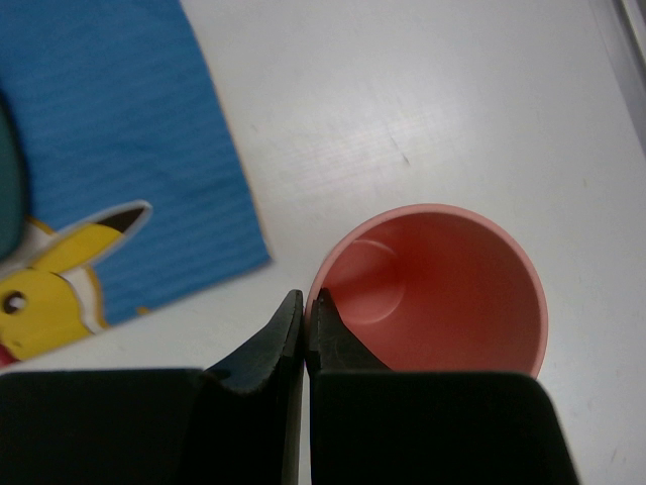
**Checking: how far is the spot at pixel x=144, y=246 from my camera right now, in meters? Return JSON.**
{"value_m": 0.307}

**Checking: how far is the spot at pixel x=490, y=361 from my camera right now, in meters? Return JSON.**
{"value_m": 0.160}

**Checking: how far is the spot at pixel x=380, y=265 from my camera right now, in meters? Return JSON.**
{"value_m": 0.232}

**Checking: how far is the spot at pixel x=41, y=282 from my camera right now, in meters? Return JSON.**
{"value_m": 0.309}

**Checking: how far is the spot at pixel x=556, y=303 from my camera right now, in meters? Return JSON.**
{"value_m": 0.305}

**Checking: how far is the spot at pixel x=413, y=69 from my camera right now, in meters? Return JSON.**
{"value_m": 0.313}

